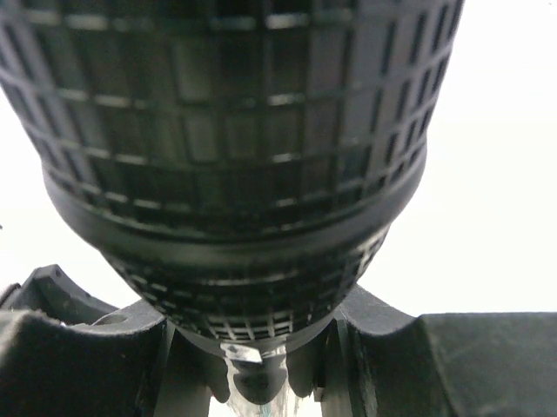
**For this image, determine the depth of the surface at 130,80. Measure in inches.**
1.5 in.

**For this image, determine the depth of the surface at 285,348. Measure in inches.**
3.2 in.

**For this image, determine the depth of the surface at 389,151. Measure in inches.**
2.0 in.

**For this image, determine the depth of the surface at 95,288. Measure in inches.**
25.4 in.

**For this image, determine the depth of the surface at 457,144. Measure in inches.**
17.7 in.

